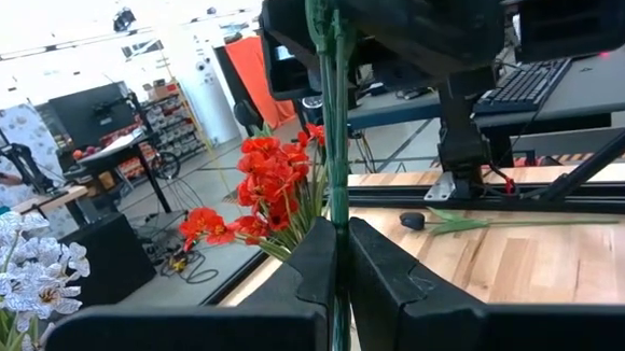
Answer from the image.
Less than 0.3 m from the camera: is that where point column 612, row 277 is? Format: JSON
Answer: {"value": false}
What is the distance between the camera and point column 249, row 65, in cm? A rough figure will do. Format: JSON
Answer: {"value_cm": 586}
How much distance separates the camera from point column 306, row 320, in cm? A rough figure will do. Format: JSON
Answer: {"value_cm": 3}
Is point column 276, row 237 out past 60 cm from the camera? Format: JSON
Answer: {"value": false}
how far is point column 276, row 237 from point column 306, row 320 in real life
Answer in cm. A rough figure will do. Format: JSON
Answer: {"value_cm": 33}
